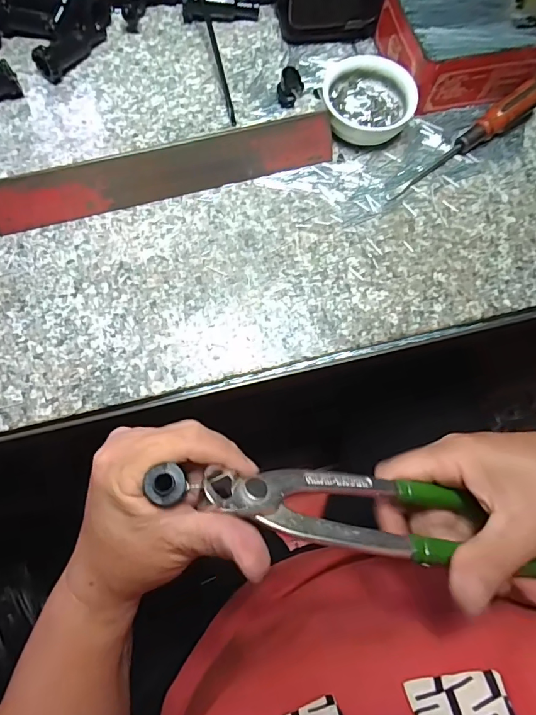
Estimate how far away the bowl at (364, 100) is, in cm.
36.1
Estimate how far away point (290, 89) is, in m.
0.36
